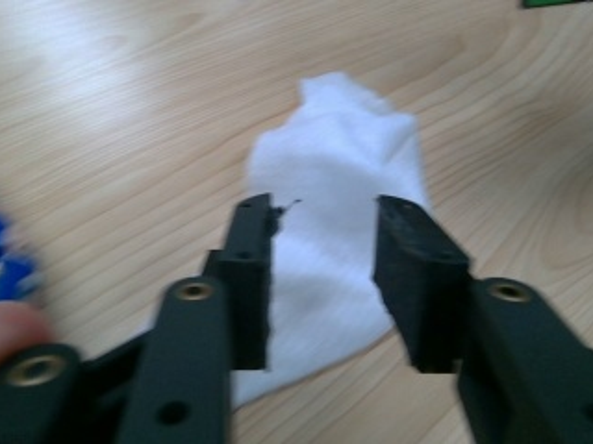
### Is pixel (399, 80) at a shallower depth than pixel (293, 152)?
No

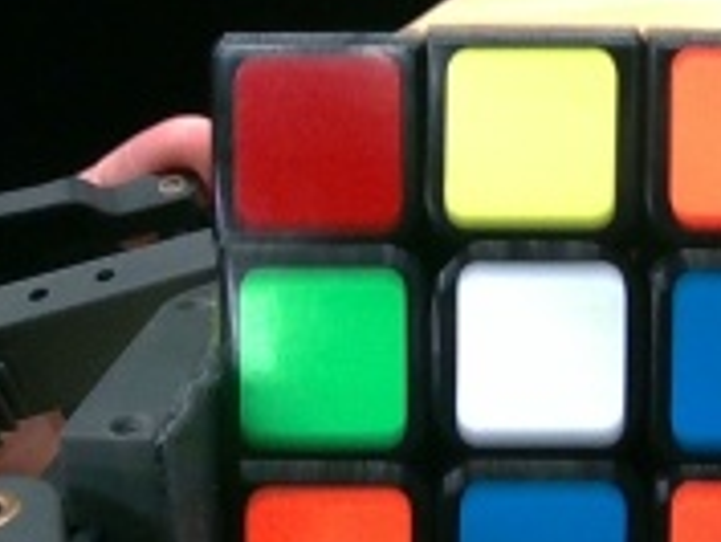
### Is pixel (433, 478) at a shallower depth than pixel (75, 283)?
Yes

